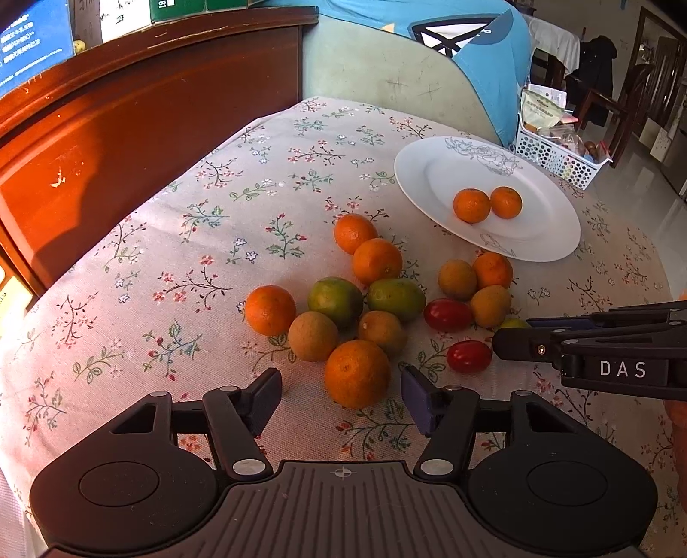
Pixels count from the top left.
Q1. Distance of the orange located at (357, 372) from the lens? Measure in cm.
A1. 14.7 cm

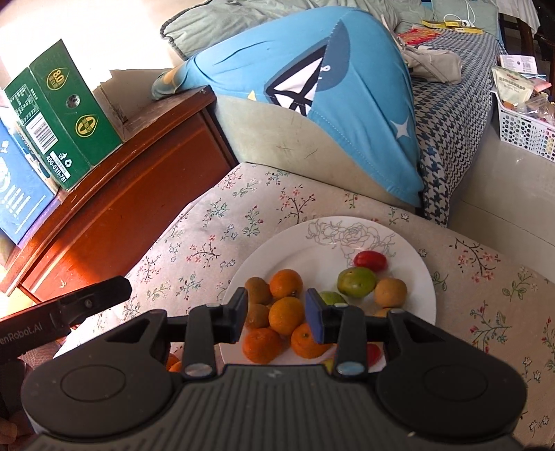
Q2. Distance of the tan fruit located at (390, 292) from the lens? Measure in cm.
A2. 18.6 cm

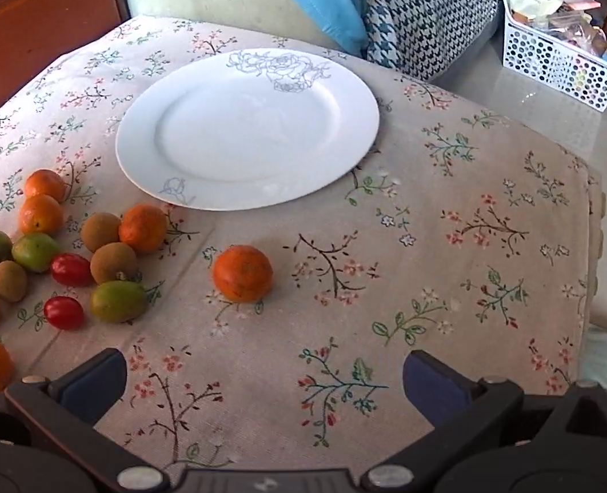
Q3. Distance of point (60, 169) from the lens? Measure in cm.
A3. 31.1 cm

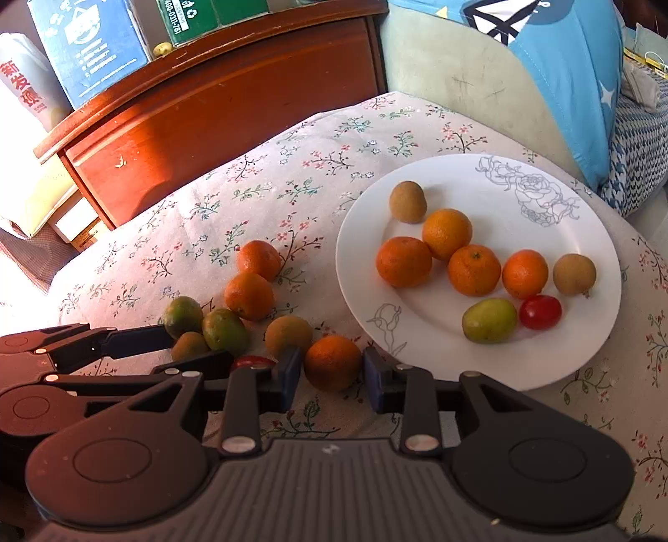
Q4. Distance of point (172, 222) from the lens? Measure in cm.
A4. 31.5 cm

